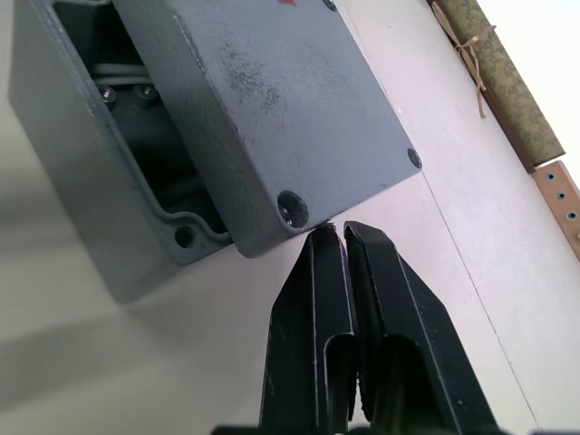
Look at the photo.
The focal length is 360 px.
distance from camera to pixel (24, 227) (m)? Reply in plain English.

The estimated depth of pixel (24, 227) from the camera is 0.087 metres.

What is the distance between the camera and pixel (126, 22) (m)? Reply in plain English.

Pixel (126, 22) is at a depth of 0.079 metres.

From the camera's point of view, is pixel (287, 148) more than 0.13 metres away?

No.

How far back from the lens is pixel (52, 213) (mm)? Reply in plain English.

The estimated depth of pixel (52, 213) from the camera is 92 millimetres.

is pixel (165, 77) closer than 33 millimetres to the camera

No.

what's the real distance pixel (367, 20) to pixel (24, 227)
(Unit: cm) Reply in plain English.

The actual distance between pixel (367, 20) and pixel (24, 227) is close to 28.7 centimetres.

